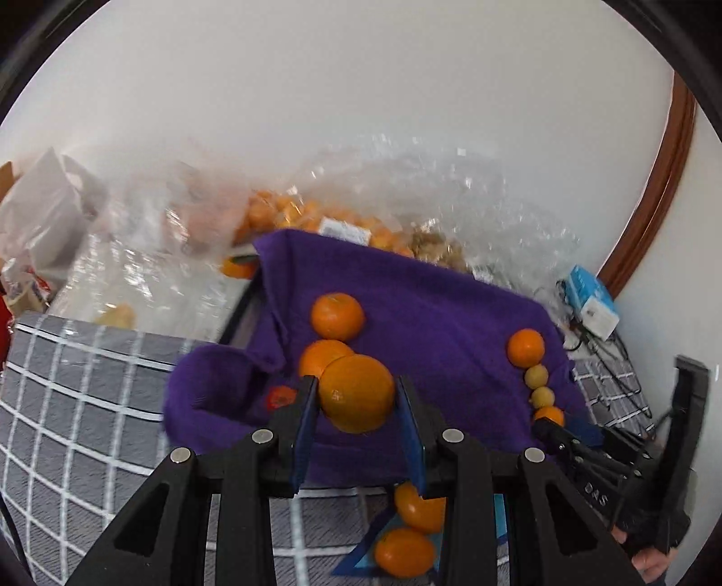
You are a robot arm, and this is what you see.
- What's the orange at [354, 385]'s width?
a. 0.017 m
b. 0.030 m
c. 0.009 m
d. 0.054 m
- b
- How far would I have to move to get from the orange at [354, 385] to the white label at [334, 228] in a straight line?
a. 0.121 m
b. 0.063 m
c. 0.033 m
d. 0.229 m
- d
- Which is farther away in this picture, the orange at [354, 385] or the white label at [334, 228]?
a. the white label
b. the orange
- a
